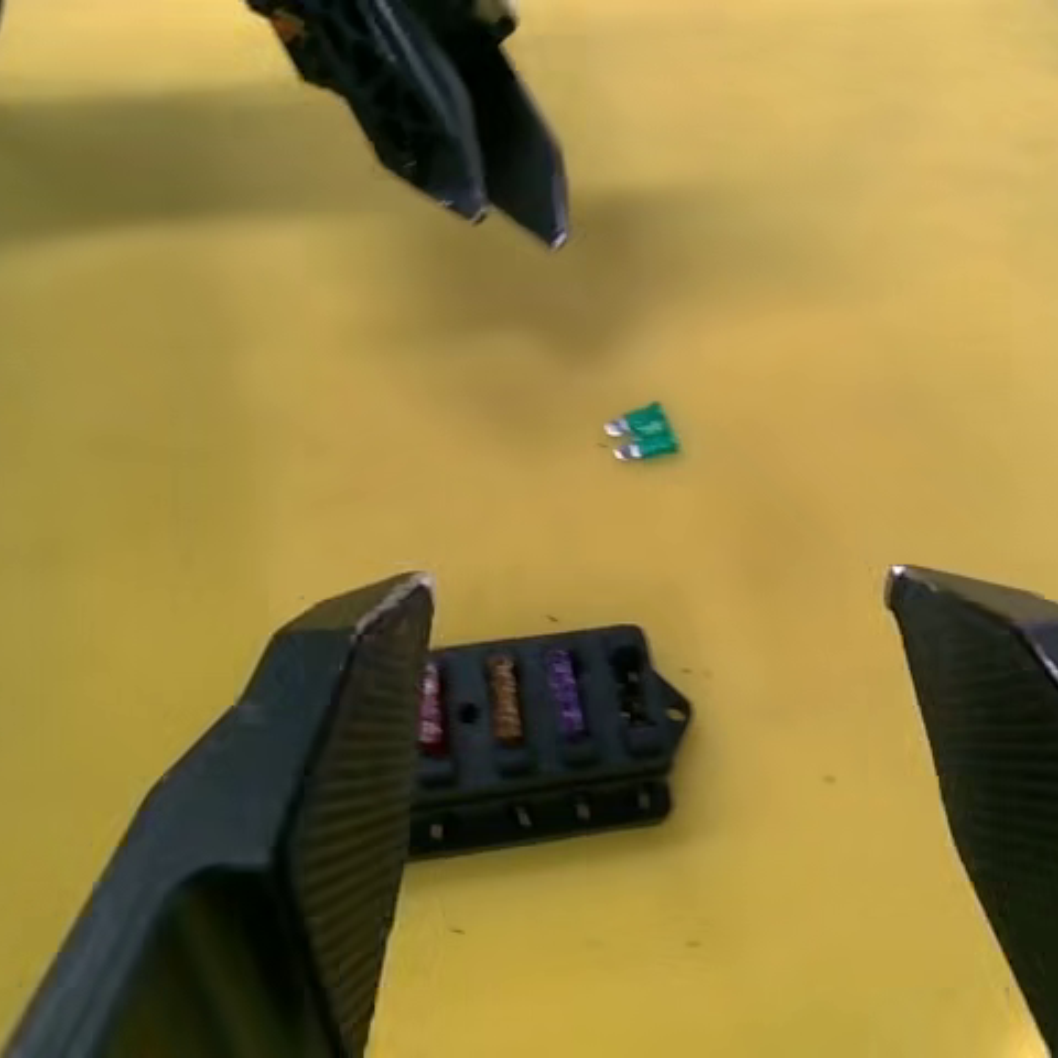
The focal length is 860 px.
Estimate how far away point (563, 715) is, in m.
0.20
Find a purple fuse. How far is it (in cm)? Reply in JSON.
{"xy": [558, 662], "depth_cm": 20.8}
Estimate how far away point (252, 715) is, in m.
0.07
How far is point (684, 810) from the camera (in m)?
0.22
